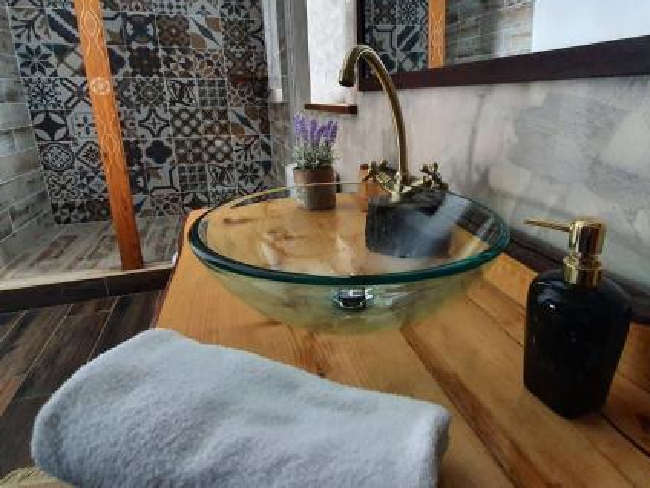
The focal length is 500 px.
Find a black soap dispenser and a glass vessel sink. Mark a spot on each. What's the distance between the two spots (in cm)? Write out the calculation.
Black soap dispenser: at (574, 326), depth ≈ 47.6 cm
Glass vessel sink: at (348, 253), depth ≈ 75.0 cm
Gap across the image ≈ 22.2 cm
Depth gap = 75.0 − 47.6 = 27.4 cm
Distance = √(gap across the image² + depth gap²) = √(22.2² + 27.4²) = 35.3 cm
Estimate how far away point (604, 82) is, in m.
0.563
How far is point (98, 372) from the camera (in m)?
0.458
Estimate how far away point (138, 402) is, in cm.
43.8
